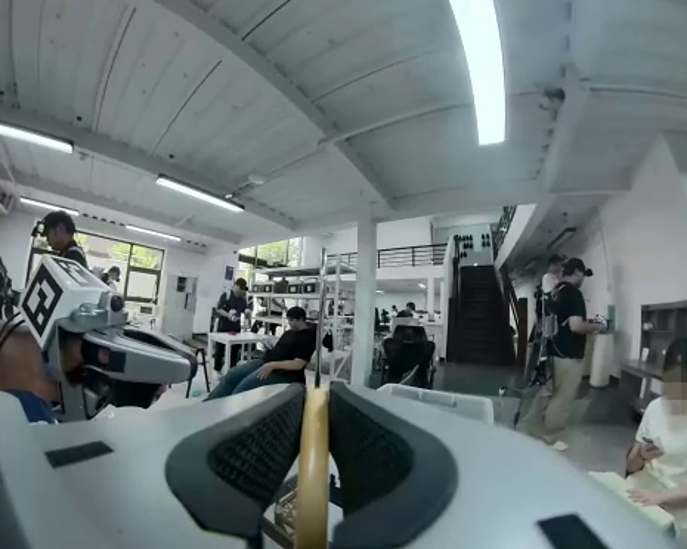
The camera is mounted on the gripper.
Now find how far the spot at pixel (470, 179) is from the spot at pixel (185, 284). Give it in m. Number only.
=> 6.47
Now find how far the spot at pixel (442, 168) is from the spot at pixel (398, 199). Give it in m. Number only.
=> 0.87
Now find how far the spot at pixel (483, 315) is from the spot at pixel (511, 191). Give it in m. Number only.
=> 3.61
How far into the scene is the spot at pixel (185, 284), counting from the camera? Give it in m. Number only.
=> 5.06
